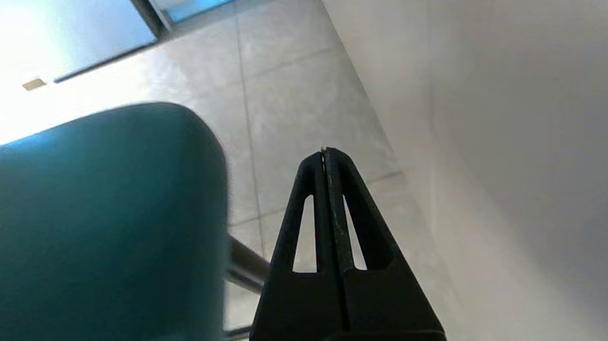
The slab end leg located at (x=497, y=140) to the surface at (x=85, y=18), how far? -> That's roughly 180.0 centimetres.
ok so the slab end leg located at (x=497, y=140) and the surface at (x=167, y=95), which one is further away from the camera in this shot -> The surface at (x=167, y=95) sits farther back.
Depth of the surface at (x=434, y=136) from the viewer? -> Depth: 41.0 centimetres.
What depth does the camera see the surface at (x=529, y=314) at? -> 29.3 centimetres, roughly.
